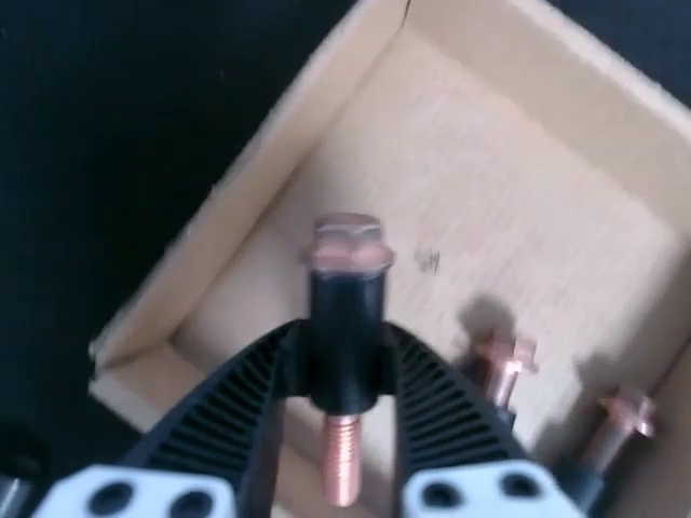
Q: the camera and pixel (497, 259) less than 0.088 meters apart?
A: no
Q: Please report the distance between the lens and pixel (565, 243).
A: ~16.5 centimeters
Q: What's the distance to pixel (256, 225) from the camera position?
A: ~17.0 centimeters
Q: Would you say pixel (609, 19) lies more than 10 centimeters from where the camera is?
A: yes
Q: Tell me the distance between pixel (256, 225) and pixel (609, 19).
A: ~14.3 centimeters
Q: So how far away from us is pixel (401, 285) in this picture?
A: ~16.5 centimeters
